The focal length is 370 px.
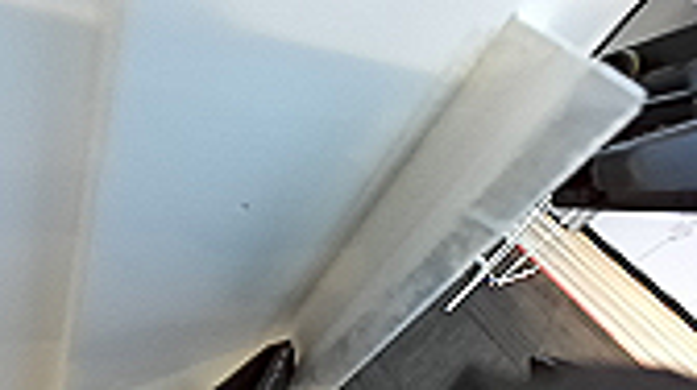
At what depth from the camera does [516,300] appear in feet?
6.64

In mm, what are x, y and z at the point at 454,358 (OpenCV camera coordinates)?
(450, 624, 1507)

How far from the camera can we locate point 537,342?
6.009 ft

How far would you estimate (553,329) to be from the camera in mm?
1980

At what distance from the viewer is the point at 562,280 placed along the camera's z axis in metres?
2.43

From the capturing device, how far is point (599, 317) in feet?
7.48

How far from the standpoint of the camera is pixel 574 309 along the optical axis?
7.327 feet

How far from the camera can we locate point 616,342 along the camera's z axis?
216.2 centimetres

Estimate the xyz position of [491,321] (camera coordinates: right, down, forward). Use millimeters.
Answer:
(715, 561, 1791)

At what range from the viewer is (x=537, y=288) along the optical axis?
7.290 feet

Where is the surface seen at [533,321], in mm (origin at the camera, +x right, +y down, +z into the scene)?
(994, 610, 1944)

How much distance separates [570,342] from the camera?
6.436ft
